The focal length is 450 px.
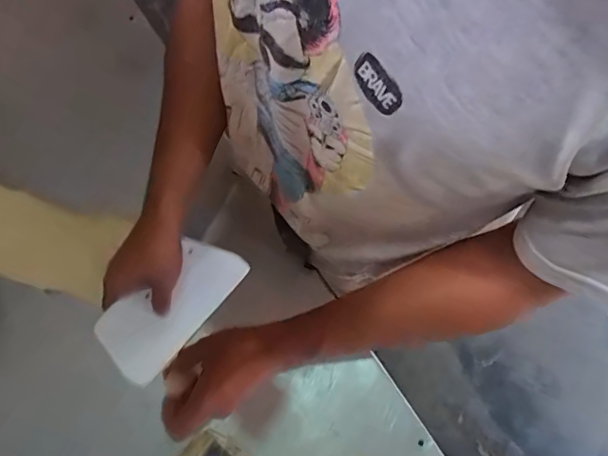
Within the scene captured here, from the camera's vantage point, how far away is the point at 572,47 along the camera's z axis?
6.36 inches

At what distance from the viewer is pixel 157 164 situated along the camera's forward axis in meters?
0.445

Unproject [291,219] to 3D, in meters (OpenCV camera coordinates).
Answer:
(-0.012, -0.008, 0.431)

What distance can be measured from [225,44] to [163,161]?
140mm

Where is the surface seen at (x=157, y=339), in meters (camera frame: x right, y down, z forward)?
(-0.178, 0.136, 0.544)

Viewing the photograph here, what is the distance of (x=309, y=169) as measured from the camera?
35.8cm

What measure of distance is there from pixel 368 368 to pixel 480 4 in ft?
1.602

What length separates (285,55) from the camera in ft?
0.917

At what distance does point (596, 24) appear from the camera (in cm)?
15.3

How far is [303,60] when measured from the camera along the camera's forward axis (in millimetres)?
273

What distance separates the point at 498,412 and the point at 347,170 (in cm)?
129.7

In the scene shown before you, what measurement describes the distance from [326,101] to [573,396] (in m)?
1.456

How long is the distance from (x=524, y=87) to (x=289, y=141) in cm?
19.2

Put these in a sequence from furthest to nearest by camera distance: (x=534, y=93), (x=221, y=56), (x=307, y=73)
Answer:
(x=221, y=56), (x=307, y=73), (x=534, y=93)

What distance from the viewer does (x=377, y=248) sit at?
1.393 feet

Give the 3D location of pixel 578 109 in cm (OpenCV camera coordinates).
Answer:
(10.7, -4.6, 17.4)

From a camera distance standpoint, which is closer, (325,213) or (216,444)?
(325,213)

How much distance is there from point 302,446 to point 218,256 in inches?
10.10

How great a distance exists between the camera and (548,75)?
0.173 metres

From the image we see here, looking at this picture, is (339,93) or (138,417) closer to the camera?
(339,93)

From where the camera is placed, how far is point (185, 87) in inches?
16.77

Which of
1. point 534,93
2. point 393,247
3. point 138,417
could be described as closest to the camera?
point 534,93
